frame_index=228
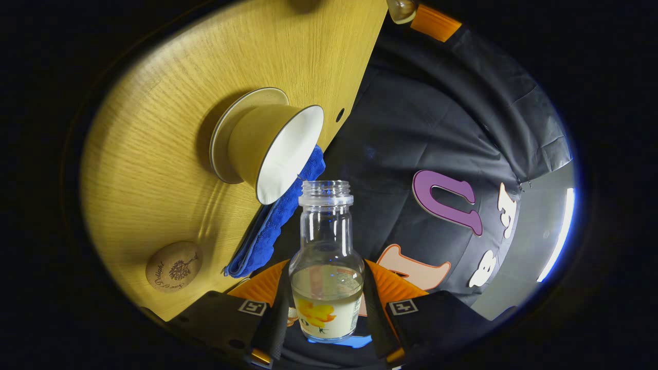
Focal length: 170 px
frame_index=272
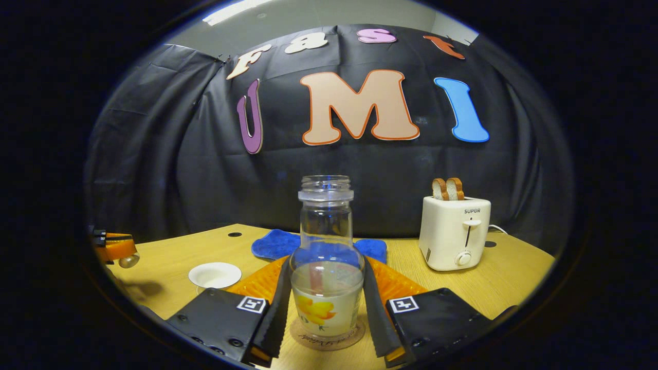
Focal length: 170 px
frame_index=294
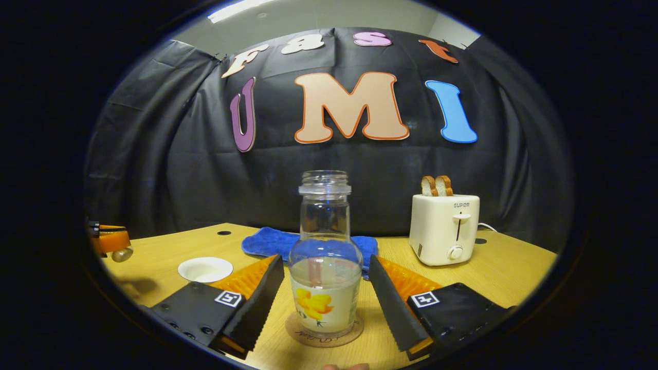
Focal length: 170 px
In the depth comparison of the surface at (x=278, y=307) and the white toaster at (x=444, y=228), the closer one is the surface at (x=278, y=307).
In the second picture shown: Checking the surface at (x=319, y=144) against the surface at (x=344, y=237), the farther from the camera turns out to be the surface at (x=319, y=144).
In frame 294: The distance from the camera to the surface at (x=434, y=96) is 48.7 cm.
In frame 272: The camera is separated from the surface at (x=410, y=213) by 53.9 cm.
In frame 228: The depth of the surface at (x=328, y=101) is 32.5 cm.
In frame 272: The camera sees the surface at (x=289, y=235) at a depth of 55.1 cm.
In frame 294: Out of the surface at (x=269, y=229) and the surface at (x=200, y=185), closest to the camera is the surface at (x=269, y=229).
